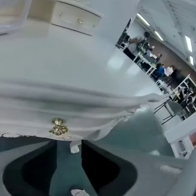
Q: Camera distance of the point at (109, 62) in m? Format: JSON
A: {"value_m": 0.203}
Q: What distance is the point at (25, 53) from the camera at in m? Format: JSON
A: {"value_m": 0.085}
Q: Given the point at (0, 49) and the point at (55, 38), return the one closer to the camera. Format: JSON
A: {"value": "point at (0, 49)"}
Q: Range to the point at (68, 103) in m? Format: JSON
A: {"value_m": 0.093}
Q: camera to the point at (30, 55) distance pls
(Unit: m) Format: JSON
A: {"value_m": 0.088}
Q: Report the depth value at the point at (14, 48). (Unit: m) Format: JSON
A: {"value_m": 0.079}
